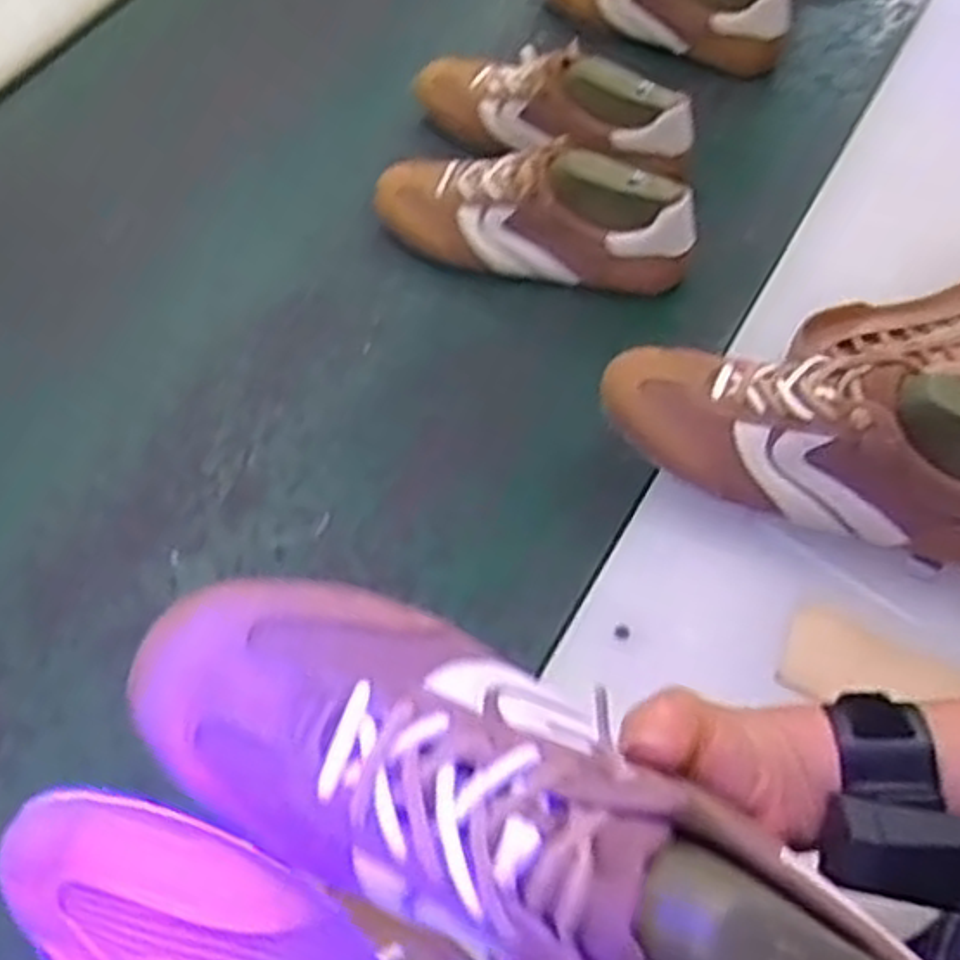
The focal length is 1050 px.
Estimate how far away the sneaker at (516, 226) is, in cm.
89.4
